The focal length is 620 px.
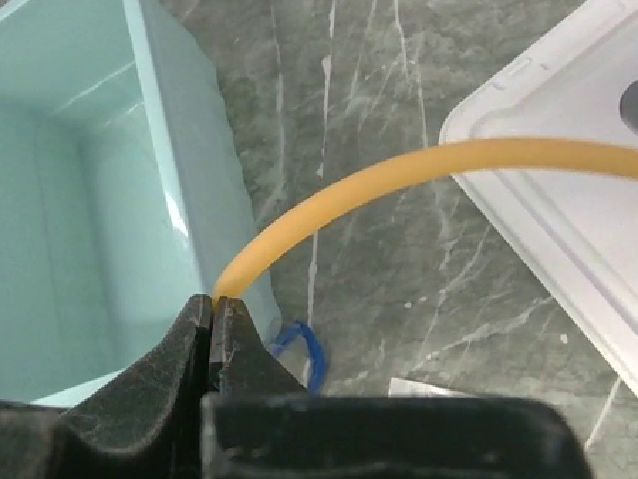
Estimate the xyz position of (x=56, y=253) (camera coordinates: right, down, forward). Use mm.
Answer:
(-222, 12, 497)

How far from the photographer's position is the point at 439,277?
0.41m

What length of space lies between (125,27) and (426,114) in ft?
0.77

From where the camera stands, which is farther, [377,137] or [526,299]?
[377,137]

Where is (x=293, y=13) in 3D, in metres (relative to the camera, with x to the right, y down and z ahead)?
(-0.022, -0.181, 0.492)

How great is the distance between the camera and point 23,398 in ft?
1.36

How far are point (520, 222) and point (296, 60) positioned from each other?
0.700 feet

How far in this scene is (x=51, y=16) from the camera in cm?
42.4

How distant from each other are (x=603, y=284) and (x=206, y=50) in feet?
1.15

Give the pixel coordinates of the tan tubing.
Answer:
(482, 159)

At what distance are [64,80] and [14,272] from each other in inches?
6.46

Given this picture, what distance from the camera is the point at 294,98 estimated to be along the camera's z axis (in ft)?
1.57

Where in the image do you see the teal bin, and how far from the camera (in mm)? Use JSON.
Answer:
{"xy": [27, 225], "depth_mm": 480}

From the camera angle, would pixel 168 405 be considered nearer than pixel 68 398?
Yes

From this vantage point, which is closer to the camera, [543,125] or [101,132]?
[543,125]

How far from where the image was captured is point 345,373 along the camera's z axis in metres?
0.42

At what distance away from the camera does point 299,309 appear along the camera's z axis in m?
0.45

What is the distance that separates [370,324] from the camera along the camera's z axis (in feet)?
1.39

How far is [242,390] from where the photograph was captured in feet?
0.28
